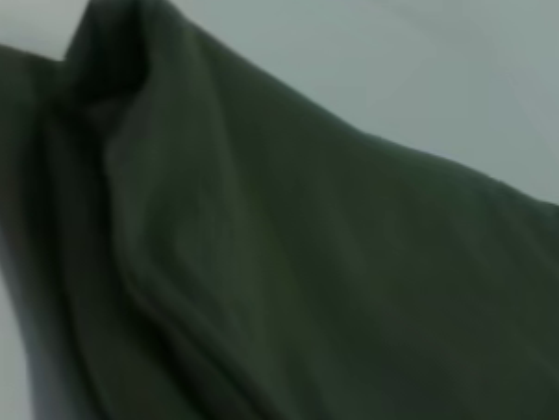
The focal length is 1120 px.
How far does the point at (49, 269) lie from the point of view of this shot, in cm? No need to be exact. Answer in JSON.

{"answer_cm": 25}

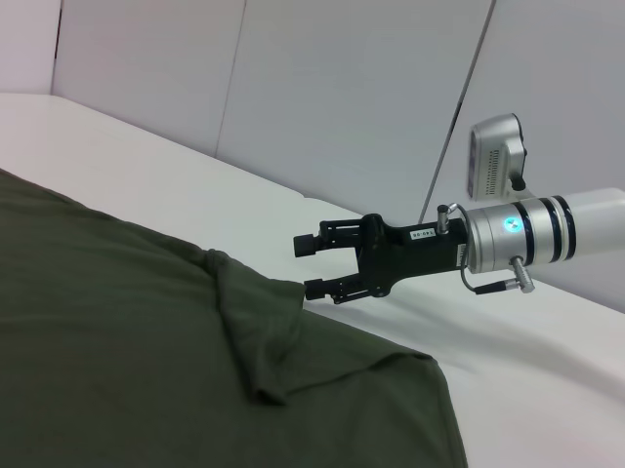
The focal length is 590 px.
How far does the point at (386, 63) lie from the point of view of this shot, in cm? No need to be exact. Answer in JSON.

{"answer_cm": 86}

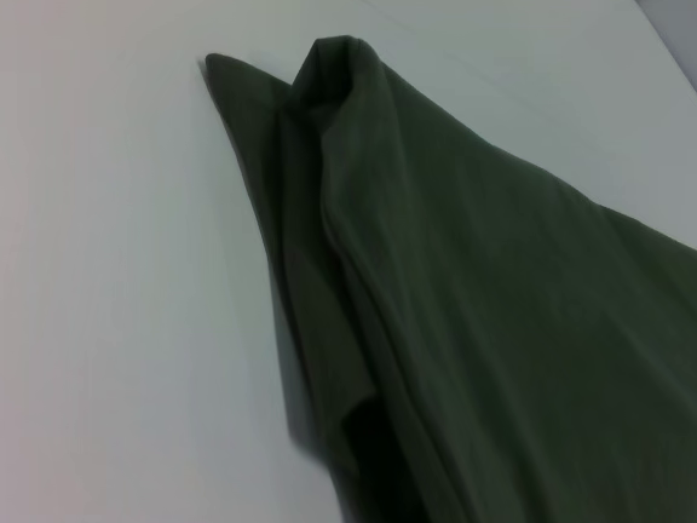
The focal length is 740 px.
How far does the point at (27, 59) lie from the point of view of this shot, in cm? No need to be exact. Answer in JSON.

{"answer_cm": 22}

